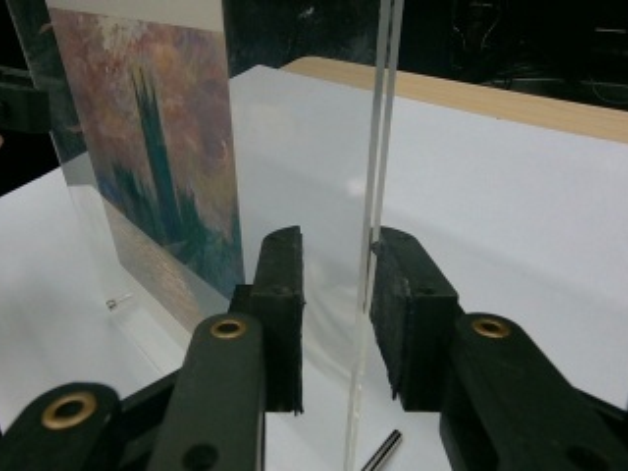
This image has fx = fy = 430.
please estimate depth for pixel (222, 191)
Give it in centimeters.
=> roughly 11.2 cm
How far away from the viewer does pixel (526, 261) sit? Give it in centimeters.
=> roughly 30.6 cm
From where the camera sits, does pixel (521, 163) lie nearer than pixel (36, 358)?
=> nope
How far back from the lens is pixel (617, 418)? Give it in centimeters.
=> roughly 6.3 cm
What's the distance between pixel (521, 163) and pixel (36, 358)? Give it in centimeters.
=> roughly 43.1 cm
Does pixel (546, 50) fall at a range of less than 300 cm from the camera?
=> yep
